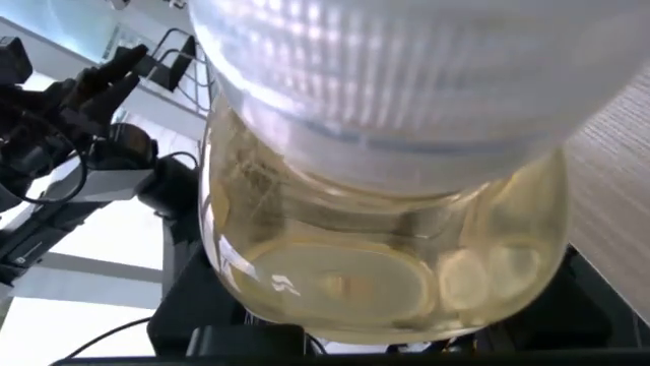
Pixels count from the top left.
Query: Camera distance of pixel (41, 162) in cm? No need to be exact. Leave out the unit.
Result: 41
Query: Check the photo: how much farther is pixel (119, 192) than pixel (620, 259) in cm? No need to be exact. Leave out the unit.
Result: 22
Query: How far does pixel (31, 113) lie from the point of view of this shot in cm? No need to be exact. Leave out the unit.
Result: 38
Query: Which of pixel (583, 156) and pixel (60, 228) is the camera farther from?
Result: pixel (60, 228)
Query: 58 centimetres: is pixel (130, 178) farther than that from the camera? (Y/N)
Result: N
